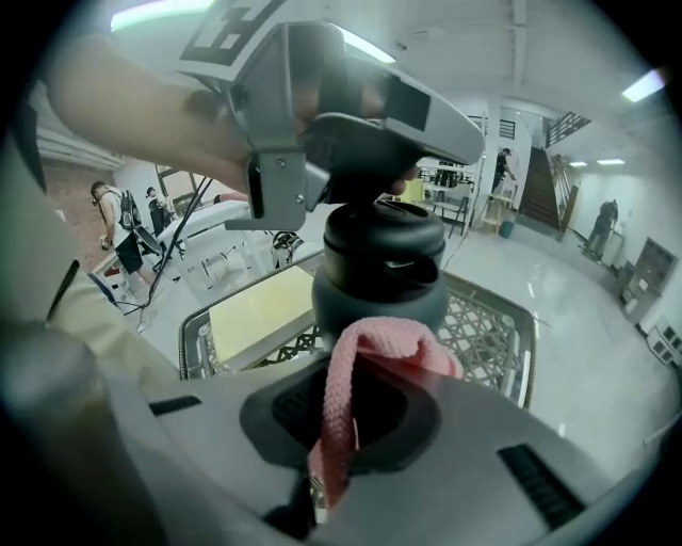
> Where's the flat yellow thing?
In the basket
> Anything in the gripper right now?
A looped pink woven fabric strip is at the gripper.
> Please tell me the depth of the point at (463, 308) as seen from the camera.
That's 30.8 centimetres.
> Give me the range from the camera to the point at (268, 257).
I'd say 201.3 centimetres.
> Estimate how far from the lens the yellow sheet at (261, 309) is.
Its depth is about 26.8 centimetres.
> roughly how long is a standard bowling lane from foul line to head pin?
It's about 60 feet, or 18.3 meters.
> What's the range from the camera to the point at (470, 243)?
194.6 centimetres from the camera.
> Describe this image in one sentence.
A fisheye wrist view of a bright workshop-like room with a hand and gray device overhead, a round black object, a pink fabric strip and a basket holding a yellow item, with people and stairs in the background.
